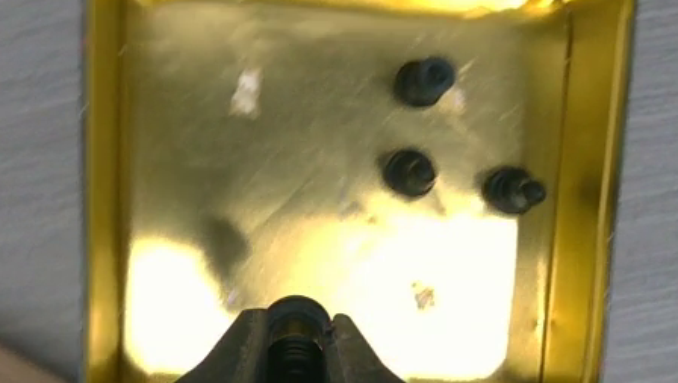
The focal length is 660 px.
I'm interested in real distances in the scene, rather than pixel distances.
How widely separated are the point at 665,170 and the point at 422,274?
0.347 feet

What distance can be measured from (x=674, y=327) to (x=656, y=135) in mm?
79

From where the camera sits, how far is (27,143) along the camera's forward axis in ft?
0.827

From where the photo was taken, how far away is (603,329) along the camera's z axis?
8.51 inches

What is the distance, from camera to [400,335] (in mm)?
262

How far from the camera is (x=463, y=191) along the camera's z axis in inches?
10.31

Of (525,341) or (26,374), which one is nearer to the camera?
(26,374)

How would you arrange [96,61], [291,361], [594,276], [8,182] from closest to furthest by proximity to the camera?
[291,361] → [96,61] → [594,276] → [8,182]

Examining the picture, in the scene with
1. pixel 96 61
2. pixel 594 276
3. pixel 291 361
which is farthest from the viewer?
pixel 594 276

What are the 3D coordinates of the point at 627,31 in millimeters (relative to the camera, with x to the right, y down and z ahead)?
(90, -50, 214)

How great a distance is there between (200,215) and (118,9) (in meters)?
0.081

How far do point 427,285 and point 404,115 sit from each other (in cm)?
6.7

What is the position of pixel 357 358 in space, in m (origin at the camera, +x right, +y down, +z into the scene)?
(0.003, 0.028, 0.109)

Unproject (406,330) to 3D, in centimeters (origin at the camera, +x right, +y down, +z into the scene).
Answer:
(2.7, 5.6, 26.2)

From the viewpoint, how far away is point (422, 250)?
0.261 meters

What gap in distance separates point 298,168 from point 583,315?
0.387 ft

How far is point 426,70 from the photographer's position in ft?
0.779

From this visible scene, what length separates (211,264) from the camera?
256 mm

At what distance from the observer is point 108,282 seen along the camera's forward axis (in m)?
0.238

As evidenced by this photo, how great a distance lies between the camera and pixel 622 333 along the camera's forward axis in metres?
0.271

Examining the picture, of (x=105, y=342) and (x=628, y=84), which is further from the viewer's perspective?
(x=105, y=342)

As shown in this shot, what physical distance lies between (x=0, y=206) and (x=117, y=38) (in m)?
0.081

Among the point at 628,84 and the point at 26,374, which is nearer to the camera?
the point at 628,84
